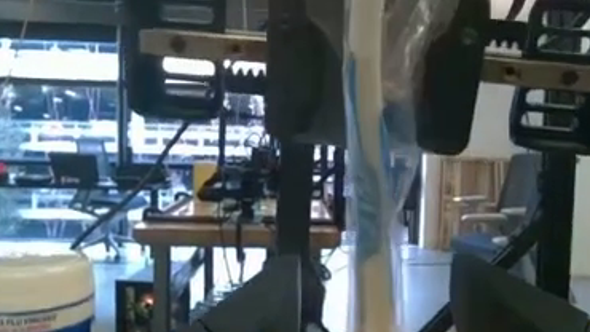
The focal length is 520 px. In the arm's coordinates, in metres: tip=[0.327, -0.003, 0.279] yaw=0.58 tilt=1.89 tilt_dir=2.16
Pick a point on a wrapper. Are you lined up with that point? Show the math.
Wrapper: at (370, 211)
Where the gripper would land if lowered vertically: (382, 273)
Gap right in the image ~ -0.003 m
Gap up in the image ~ 0.007 m
Image right, in the arm's axes = (cos(yaw), sin(yaw)) = (cos(0.58), sin(0.58)) = (0.836, 0.548)
Image up, in the arm's axes = (-sin(yaw), cos(yaw)) = (-0.548, 0.836)
Move = gap right * image right + gap up * image up = -0.003 * (0.836, 0.548) + 0.007 * (-0.548, 0.836) = (-0.006, 0.004) m
Target = tip + move = (0.327, -0.003) + (-0.006, 0.004) = (0.321, 0.001) m
Length of the move = sqrt((-0.006)**2 + 0.004**2) = 0.007 m
Lined up (within 0.02 m)? 0.007 < 0.02, so yes
